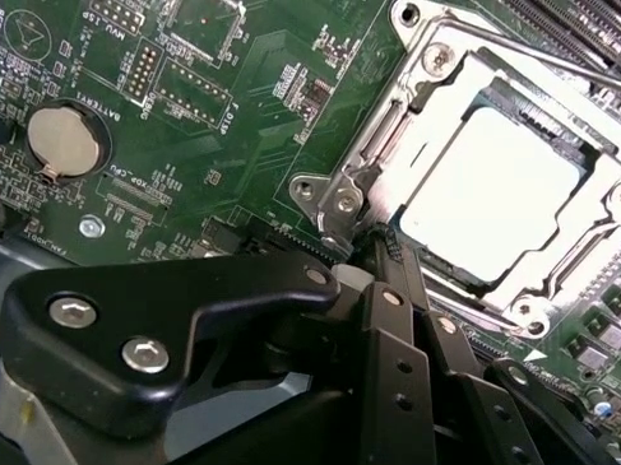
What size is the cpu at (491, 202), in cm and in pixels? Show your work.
Physical size: about 4.4 cm
Edges: (450, 261), (538, 136)
Apparent size = sqrt((538 - 450)^2 + (261 - 136)^2) = 153 px
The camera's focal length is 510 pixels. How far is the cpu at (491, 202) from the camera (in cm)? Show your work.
Depth = focal length * physical size / apparent size = 510 * 4.4 / 153 = 14.7 cm
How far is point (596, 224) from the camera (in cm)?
15.9
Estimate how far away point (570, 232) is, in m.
0.158
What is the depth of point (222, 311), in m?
0.093
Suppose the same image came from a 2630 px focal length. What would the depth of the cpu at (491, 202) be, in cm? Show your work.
Depth = focal length * physical size / apparent size = 2630 * 4.4 / 153 = 75.6 cm
